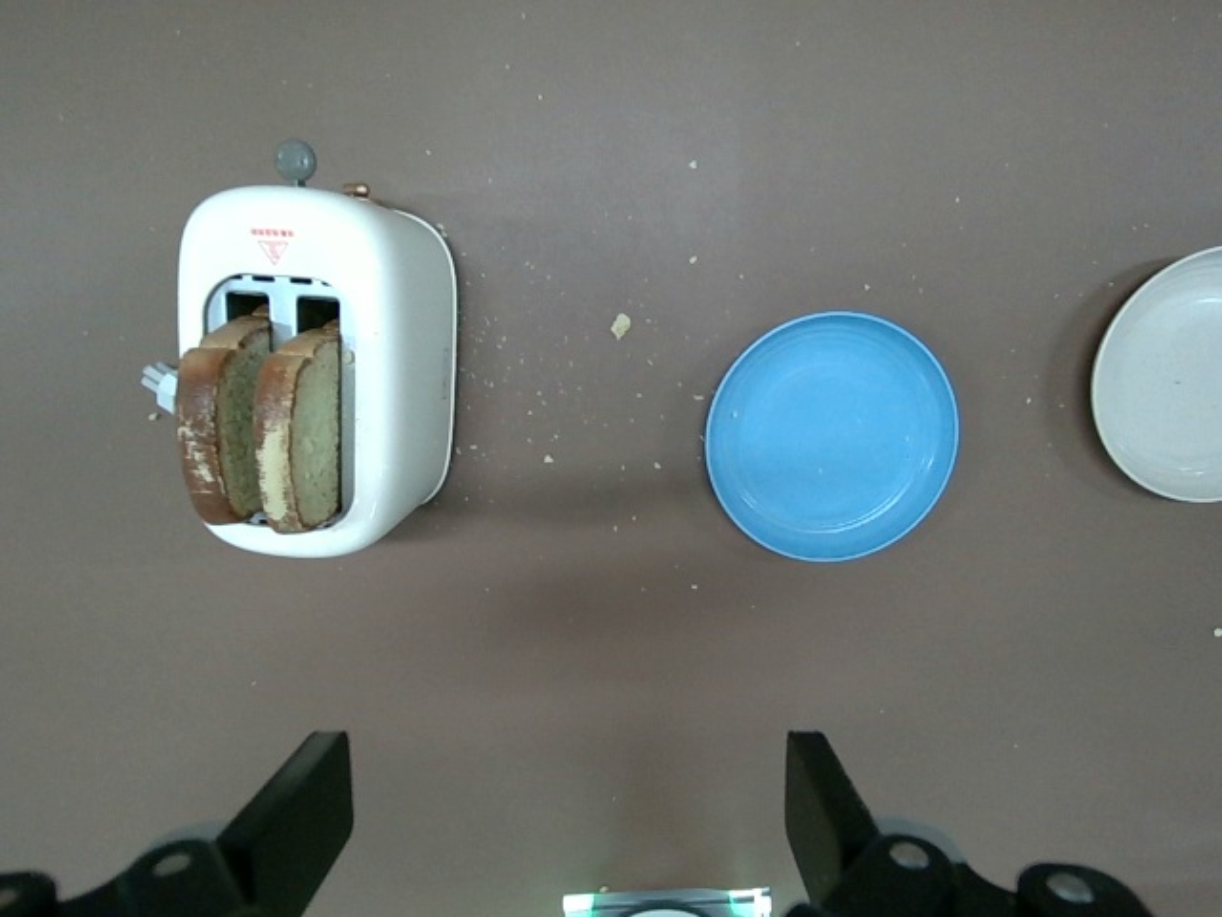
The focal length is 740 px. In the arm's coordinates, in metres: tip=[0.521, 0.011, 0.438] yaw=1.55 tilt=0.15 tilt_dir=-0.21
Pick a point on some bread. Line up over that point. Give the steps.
Bread: at (298, 377)
Where the gripper would land: (619, 413)
Gap right in the image ≈ -0.157 m
Gap up in the image ≈ 0.058 m
Image right, in the arm's axes = (cos(yaw), sin(yaw)) = (cos(1.55), sin(1.55)) = (0.021, 1.000)
Image up, in the arm's axes = (-sin(yaw), cos(yaw)) = (-1.000, 0.021)
Move = gap right * image right + gap up * image up = -0.157 * (0.021, 1.000) + 0.058 * (-1.000, 0.021) = (-0.061, -0.156) m
New position = tip + move = (0.521, 0.011) + (-0.061, -0.156) = (0.460, -0.145) m
Distance to move = sqrt((-0.061)^2 + (-0.156)^2) = 0.168 m
Lined up to begin with (within 0.02 m)? 0.168 >= 0.02, so no
